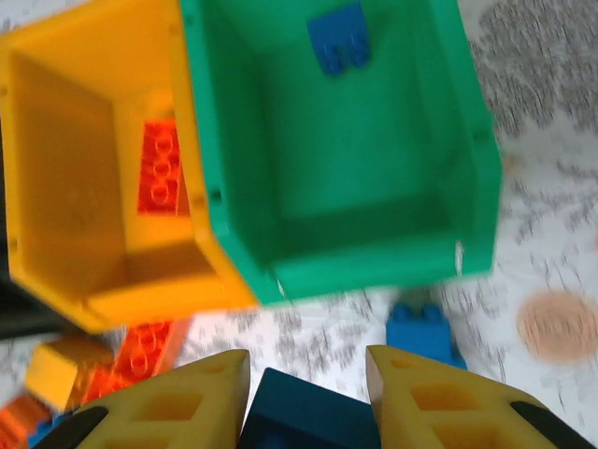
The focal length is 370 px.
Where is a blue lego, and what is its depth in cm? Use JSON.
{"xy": [339, 35], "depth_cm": 20.4}
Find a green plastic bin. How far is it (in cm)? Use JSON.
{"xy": [356, 180], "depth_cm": 22.4}
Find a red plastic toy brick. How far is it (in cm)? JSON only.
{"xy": [161, 180], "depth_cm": 23.5}
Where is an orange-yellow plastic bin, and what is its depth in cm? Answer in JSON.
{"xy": [98, 69], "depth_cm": 23.7}
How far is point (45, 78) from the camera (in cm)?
22.2
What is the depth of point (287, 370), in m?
0.232
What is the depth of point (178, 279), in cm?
20.6
